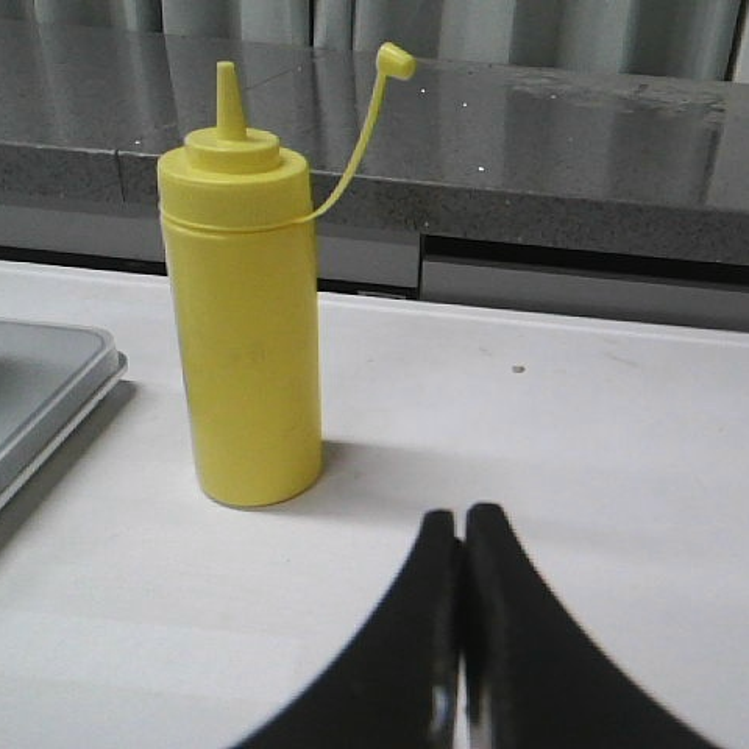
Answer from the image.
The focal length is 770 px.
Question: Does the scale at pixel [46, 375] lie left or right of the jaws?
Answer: left

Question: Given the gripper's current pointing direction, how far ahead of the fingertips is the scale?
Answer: 271 mm

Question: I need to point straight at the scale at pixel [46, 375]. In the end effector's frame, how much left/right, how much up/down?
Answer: left by 219 mm, down by 78 mm

